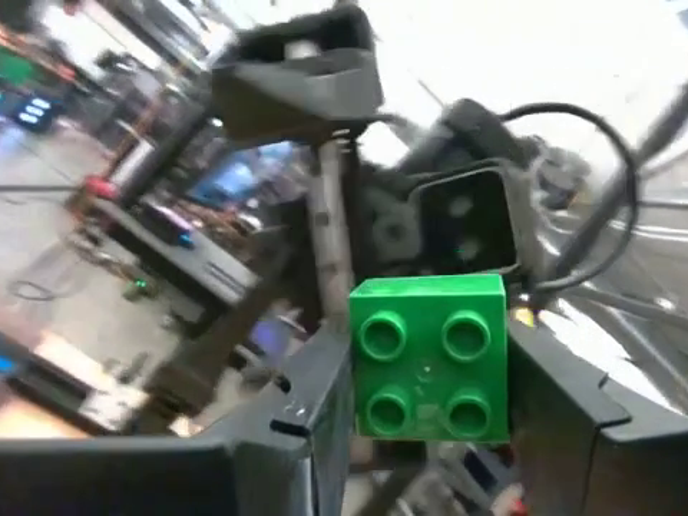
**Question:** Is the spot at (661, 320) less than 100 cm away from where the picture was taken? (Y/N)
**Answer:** N

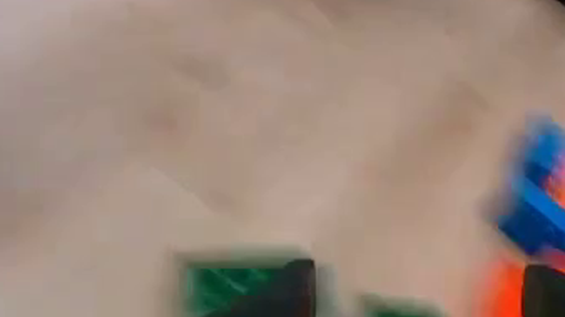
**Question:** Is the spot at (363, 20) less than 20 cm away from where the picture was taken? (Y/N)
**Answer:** N

